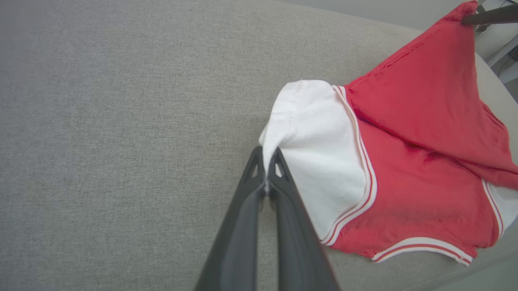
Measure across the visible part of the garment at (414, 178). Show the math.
Actual size ~ 25.1 cm
Opposite edges: (366, 74), (450, 256)
Size in pixels = sqrt((450 - 366)**2 + (256 - 74)**2) = 200 px
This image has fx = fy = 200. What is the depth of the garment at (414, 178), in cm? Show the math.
Distance from the camera = focal length * actual size / size in pixels = 200 * 25.1 / 200 = 25.1 cm
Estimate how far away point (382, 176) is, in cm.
22.3
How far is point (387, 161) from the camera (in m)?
0.24
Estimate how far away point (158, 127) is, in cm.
20.6
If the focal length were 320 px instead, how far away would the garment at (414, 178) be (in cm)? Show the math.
Distance from the camera = focal length * actual size / size in pixels = 320 * 25.1 / 200 = 40.2 cm
